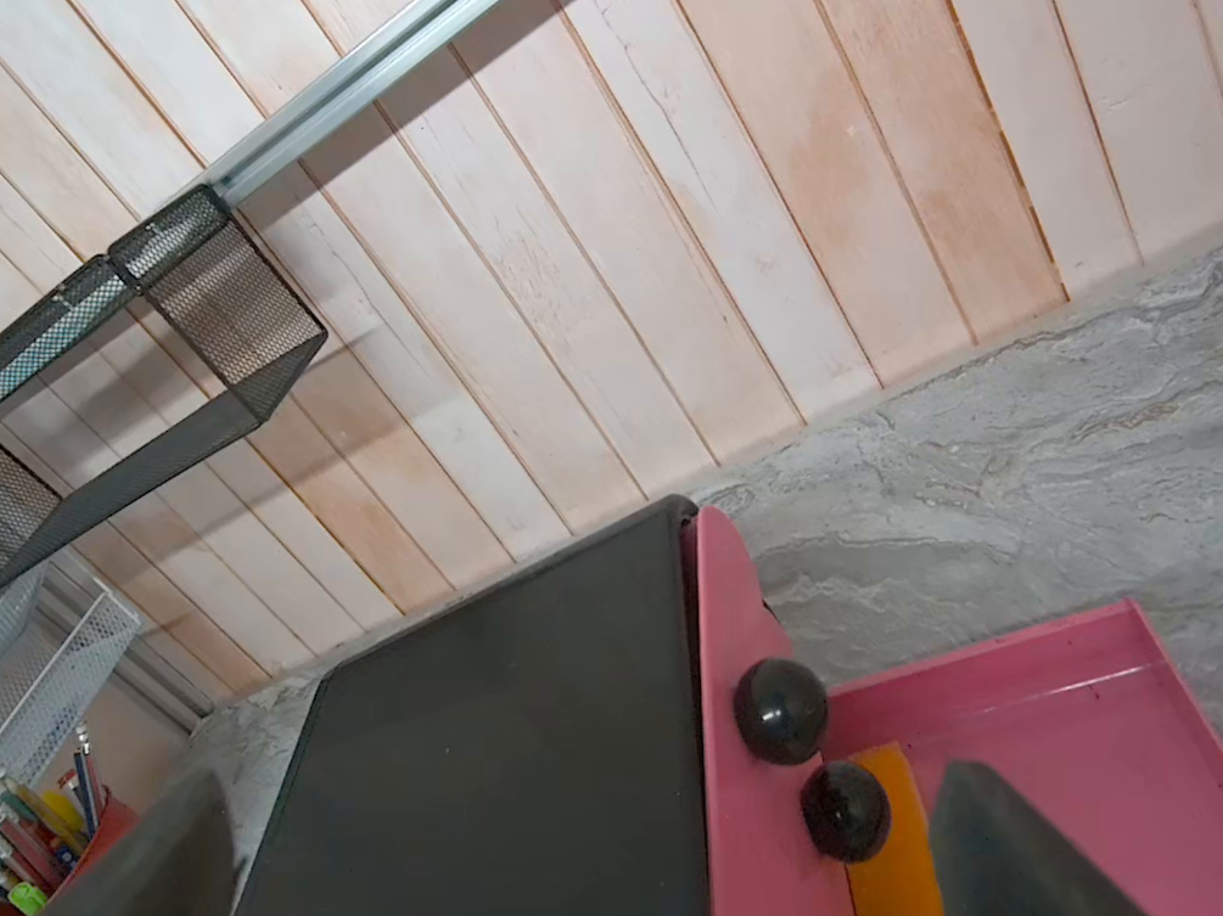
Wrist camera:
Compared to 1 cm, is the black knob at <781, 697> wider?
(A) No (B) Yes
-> (B) Yes
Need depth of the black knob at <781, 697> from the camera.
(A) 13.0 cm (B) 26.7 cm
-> (B) 26.7 cm
